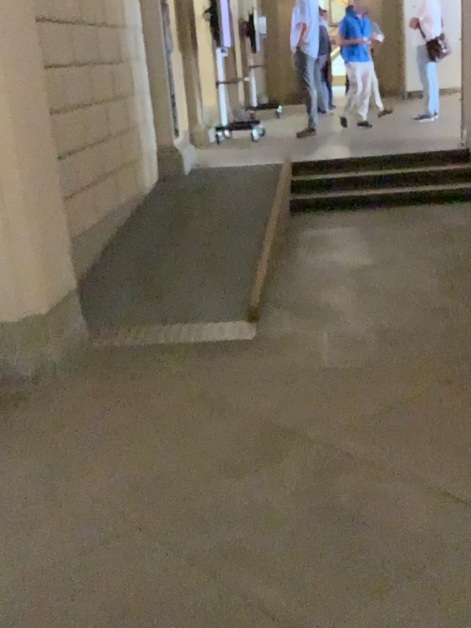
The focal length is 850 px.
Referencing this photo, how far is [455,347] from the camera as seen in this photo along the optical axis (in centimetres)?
414

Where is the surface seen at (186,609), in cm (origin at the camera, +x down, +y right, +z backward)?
(82, -14, -237)

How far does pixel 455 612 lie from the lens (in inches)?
88.0

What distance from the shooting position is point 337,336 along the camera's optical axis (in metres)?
4.47

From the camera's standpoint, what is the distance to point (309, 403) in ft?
12.1

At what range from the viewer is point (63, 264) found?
446cm

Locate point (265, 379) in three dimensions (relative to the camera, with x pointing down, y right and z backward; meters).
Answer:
(0.31, 0.14, -4.00)

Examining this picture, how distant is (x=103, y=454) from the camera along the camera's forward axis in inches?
133

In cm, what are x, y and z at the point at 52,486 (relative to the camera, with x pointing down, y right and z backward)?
(63, -67, -315)

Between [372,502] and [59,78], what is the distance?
322 centimetres

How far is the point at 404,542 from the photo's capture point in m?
2.58

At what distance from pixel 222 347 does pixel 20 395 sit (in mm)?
1055

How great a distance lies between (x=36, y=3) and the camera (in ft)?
14.2

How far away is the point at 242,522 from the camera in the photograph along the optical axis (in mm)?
2791
